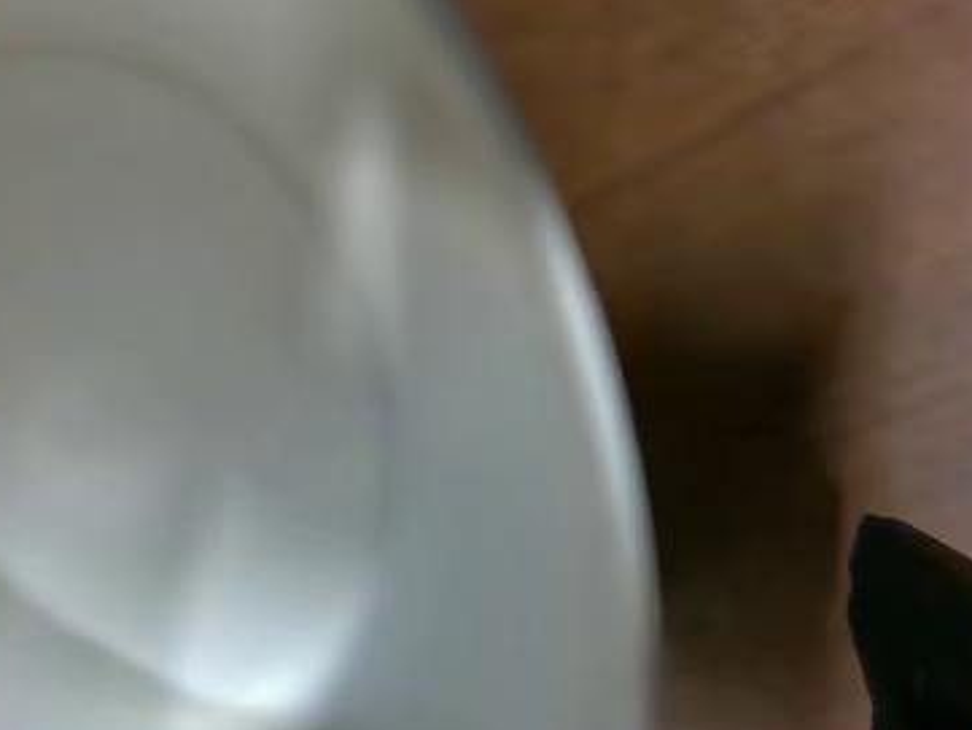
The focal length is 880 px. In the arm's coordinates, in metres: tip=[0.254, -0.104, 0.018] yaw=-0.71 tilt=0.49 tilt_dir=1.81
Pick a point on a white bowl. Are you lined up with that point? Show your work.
White bowl: pixel (57, 254)
Spot straight below the gripper: (469, 480)
Offset right in the picture ~ -0.073 m
Offset up in the picture ~ 0.025 m
Picture right, in the arm's axes = (cos(yaw), sin(yaw)) = (cos(-0.71), sin(-0.71)) = (0.758, -0.652)
Picture up, in the arm's axes = (-sin(yaw), cos(yaw)) = (0.652, 0.758)
Move = offset right * picture right + offset up * picture up = -0.073 * (0.758, -0.652) + 0.025 * (0.652, 0.758) = (-0.039, 0.067) m
Goal = tip + move = (0.254, -0.104) + (-0.039, 0.067) = (0.215, -0.037) m
Length of the move = sqrt((-0.039)**2 + 0.067**2) = 0.078 m
Lined up (within 0.02 m)? 0.078 >= 0.02, so no
